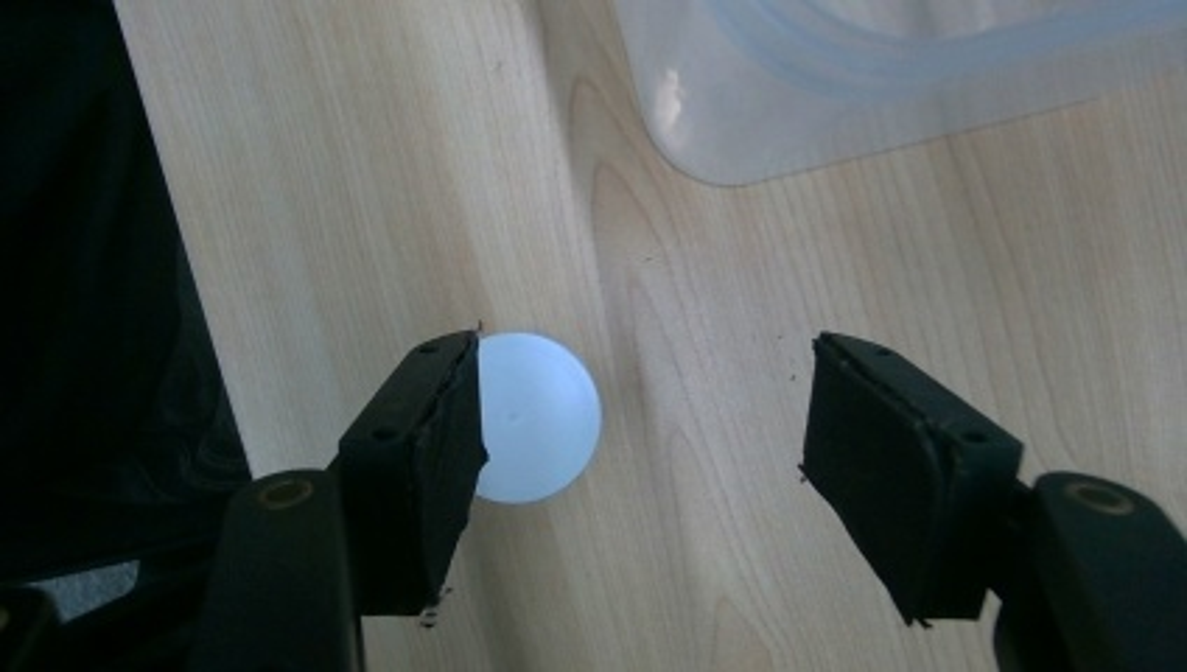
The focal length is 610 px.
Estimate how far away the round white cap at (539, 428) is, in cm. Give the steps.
Real size ≈ 5.1 cm
Opposite edges: (538, 500), (541, 338)
Size in the image = √((541 − 538)² + (500 − 338)²) = 162 px
Depth = focal length × real size ÷ size in the image = 610 × 5.1 ÷ 162 = 19.2 cm
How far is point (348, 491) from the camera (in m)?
0.07
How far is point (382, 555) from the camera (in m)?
0.07
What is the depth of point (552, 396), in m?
0.19
